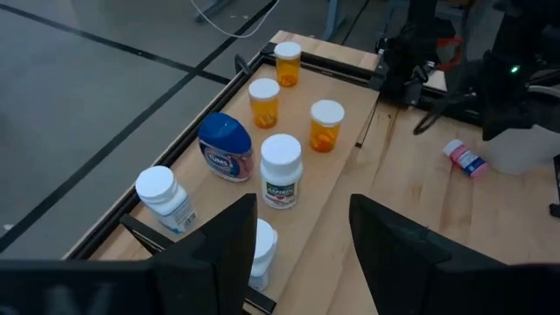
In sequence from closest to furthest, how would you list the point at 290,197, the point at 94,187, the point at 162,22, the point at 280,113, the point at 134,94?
the point at 290,197 → the point at 280,113 → the point at 94,187 → the point at 134,94 → the point at 162,22

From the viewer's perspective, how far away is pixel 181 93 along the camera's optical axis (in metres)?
2.005

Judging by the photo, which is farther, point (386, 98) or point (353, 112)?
point (386, 98)

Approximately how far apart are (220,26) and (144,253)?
2545 millimetres

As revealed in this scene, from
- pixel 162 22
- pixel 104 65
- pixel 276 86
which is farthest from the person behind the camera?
pixel 162 22

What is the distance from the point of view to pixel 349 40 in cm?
241.6

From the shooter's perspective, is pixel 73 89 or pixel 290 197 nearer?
pixel 290 197

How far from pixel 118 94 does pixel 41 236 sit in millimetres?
1056

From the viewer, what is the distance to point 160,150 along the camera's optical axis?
1.673m

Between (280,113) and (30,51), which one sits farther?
(30,51)

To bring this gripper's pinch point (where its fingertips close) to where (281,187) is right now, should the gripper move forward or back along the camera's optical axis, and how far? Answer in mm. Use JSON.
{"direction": "forward", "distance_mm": 210}

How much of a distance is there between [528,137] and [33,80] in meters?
2.808

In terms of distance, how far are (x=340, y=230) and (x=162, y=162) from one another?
0.364m

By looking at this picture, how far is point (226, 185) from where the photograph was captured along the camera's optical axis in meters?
0.383

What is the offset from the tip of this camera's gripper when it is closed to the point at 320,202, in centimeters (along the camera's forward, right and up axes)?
(25.9, 4.0, -3.6)

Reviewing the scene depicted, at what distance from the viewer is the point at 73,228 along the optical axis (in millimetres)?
1372

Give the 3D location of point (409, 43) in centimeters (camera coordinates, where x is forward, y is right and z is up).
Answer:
(58.9, 26.9, 24.5)

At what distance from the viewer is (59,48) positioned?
2341mm

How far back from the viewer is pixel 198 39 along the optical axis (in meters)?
2.445

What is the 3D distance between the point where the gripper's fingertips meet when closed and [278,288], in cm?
22.8

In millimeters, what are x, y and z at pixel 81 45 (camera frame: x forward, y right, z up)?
(2378, -1697, 978)

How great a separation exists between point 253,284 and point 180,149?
383mm

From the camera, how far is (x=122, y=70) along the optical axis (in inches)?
85.39

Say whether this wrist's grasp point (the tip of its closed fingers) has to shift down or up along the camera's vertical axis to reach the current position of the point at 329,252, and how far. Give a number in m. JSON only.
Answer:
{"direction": "down", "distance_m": 0.137}

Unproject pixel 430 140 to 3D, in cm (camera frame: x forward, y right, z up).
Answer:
(63.9, 33.8, 4.5)

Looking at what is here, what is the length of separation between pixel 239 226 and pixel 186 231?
0.291 m

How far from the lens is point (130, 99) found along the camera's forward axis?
1.960 metres
